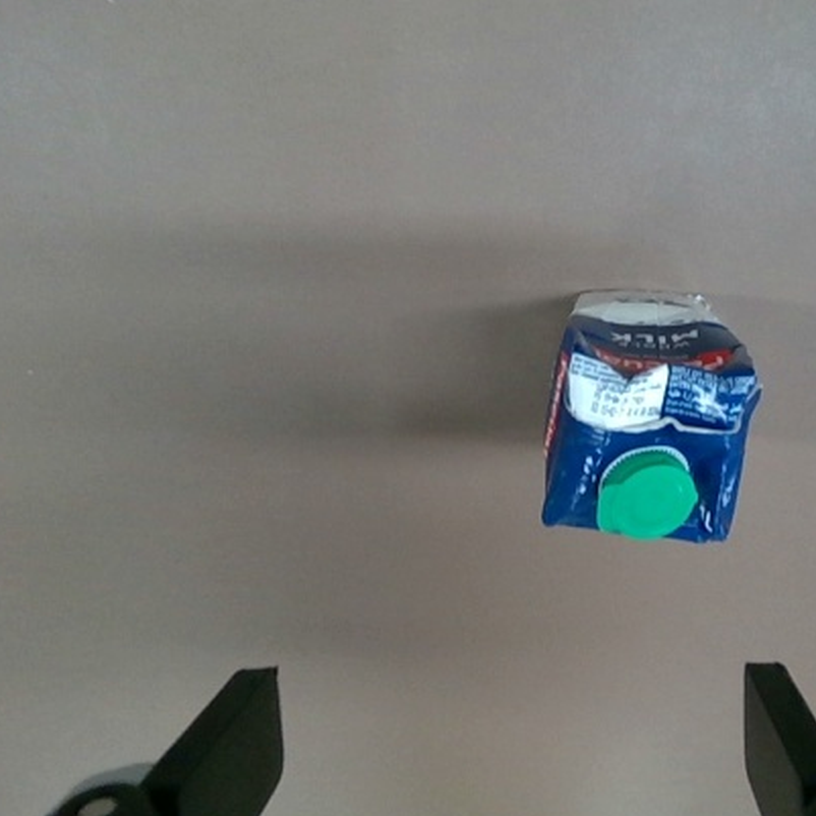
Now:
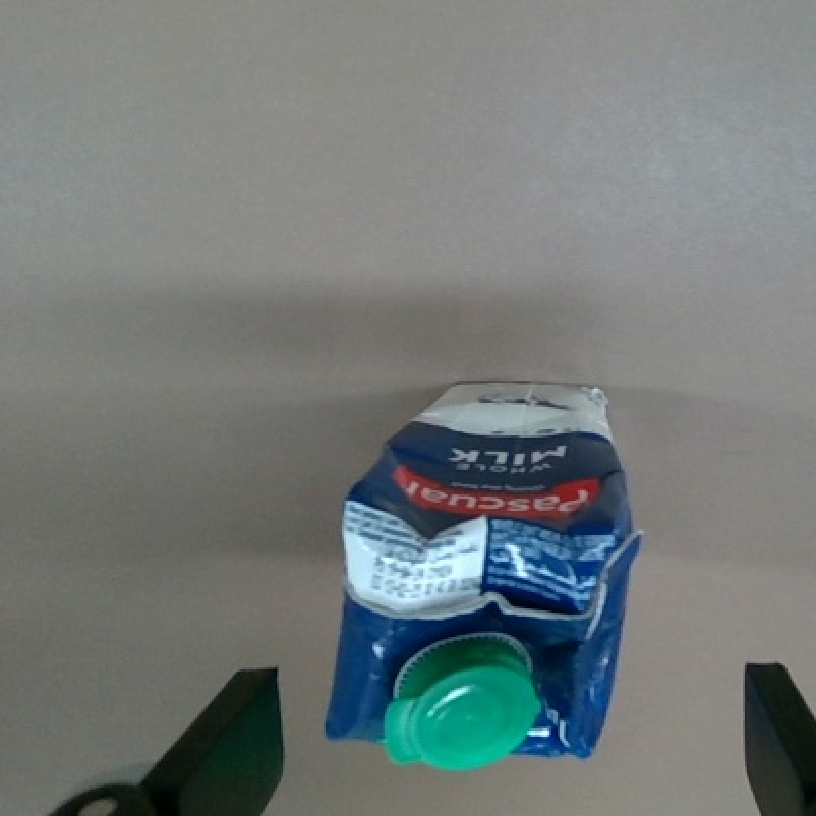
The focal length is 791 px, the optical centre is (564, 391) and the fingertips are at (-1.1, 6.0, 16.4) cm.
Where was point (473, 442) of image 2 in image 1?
[624, 328]
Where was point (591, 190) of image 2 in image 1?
[698, 129]
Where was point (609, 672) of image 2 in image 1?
[734, 489]
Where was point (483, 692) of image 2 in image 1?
[661, 485]
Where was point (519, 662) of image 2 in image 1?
[683, 468]
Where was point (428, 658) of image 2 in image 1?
[626, 460]
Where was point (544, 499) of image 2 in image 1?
[692, 362]
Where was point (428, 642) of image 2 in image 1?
[625, 450]
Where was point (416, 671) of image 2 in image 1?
[619, 468]
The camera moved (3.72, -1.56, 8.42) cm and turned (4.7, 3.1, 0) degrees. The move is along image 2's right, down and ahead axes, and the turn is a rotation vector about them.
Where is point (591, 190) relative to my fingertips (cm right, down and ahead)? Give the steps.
Match in image 1: (698, 129)
Lens distortion: small
With the camera's turn undone = (698, 129) rotated by (-4.7, -3.1, 0) degrees = (652, 201)
Shift in x = 652 − 591 = 61 px
Pixels from centre = 652 − 564 = 88 px
Depth = (focal length × move right − pixels from centre × move ahead) ÷ shift = (791 × 3.72 − 88 × 8.42) ÷ 61 = (2942.52 − 740.96) ÷ 61 = 2201.56 ÷ 61 = 36.1 cm
Right of the camera = (x − centre x) × depth ÷ focal length = (591 − 564) × 36.1 ÷ 791 = 1.2 cm
Down from the camera = (y − centre y) × depth ÷ focal length = (190 − 391) × 36.1 ÷ 791 = -9.2 cm
Offset = (right, down, depth) − fingertips = (1.2, -9.2, 36.1) − (-1.1, 6.0, 16.4) = (2.3, -15.2, 19.7) cm
Is that point where the fingertips would close? no
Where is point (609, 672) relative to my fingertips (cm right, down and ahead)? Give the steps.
Match in image 1: (734, 489)
Lens distortion: small
With the camera's turn undone = (734, 489) rotated by (-4.7, -3.1, 0) degrees = (692, 554)
Shift in y = 554 − 672 = -118 px
Pixels from centre = 554 − 391 = 163 px
Depth = (focal length × move down − pixels from centre × move ahead) ÷ shift = (791 × (-1.56) − 163 × 8.42) ÷ (-118) = (-1233.96 − 1372.46) ÷ (-118) = -2606.42 ÷ (-118) = 22.1 cm
Right of the camera = (x − centre x) × depth ÷ focal length = (609 − 564) × 22.1 ÷ 791 = 1.3 cm
Down from the camera = (y − centre y) × depth ÷ focal length = (672 − 391) × 22.1 ÷ 791 = 7.9 cm
Offset = (right, down, depth) − fingertips = (1.3, 7.9, 22.1) − (-1.1, 6.0, 16.4) = (2.4, 1.9, 5.7) cm
Is that point where the fingertips would close? no
